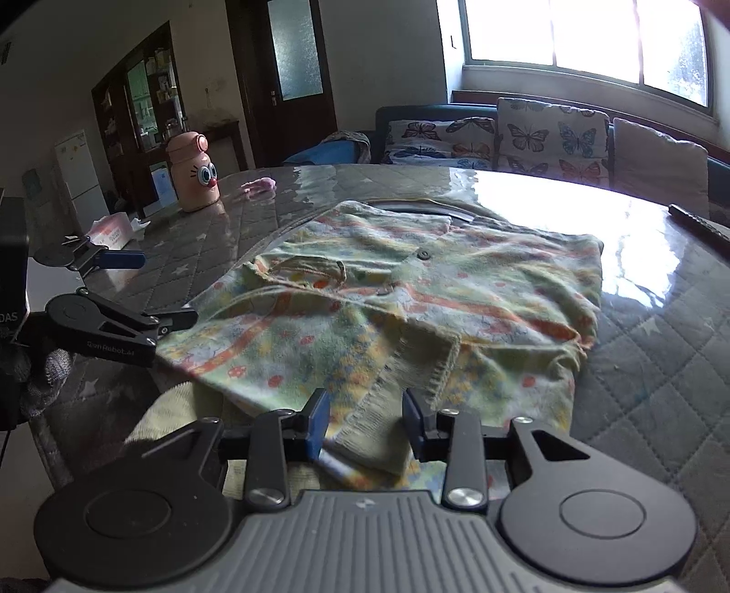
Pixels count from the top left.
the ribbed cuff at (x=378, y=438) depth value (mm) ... 156
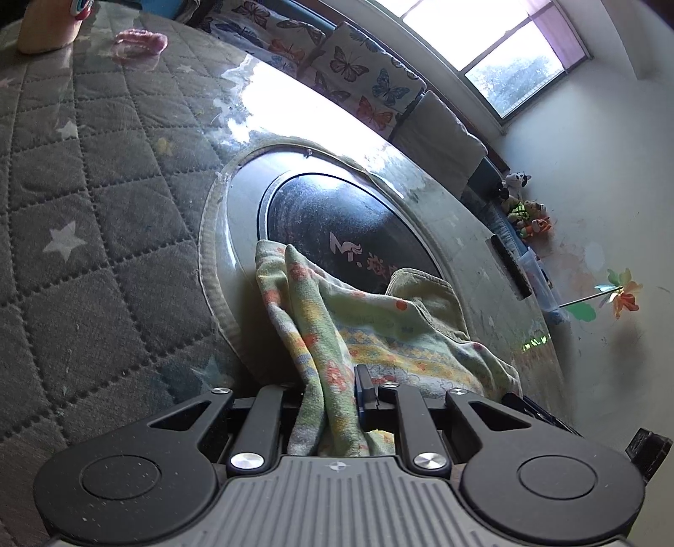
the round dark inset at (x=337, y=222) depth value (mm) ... 278
